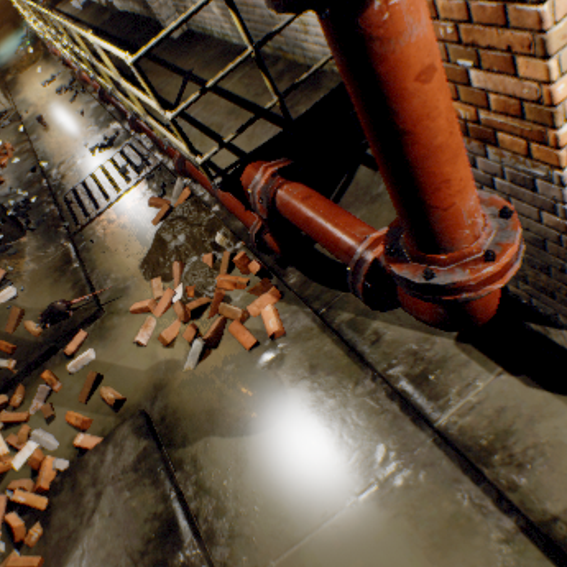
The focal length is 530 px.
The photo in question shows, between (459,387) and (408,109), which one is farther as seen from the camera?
(459,387)

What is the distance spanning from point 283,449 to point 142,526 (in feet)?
3.80

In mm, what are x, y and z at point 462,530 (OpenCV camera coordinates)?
(932, 1341, 3090)

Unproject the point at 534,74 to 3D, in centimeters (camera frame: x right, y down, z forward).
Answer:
(80, -69, 191)

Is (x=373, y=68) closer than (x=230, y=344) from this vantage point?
Yes

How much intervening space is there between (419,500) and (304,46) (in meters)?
3.75

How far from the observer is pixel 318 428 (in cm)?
379

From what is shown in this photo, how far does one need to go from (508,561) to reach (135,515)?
2.36 m

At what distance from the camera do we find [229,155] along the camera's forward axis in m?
4.65

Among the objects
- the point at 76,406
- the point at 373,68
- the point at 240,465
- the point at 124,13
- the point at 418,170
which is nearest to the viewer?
the point at 373,68

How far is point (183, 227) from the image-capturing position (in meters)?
5.82

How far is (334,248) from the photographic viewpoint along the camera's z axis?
8.76ft

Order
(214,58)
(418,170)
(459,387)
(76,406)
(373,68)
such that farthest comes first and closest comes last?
(214,58) → (76,406) → (459,387) → (418,170) → (373,68)

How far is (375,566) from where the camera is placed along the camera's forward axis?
3119mm

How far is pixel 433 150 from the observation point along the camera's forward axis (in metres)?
1.41

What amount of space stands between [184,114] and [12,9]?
25.2m

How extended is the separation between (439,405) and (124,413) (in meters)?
2.68

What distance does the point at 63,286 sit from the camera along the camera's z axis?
6.12 meters

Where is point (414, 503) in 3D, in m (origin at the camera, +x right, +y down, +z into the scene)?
(0.73, 1.28, 3.26)

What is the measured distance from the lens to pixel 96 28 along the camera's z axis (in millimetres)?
9944

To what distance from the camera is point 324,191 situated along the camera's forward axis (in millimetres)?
4978

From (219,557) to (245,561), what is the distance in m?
0.20

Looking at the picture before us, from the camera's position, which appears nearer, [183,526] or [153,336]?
[183,526]
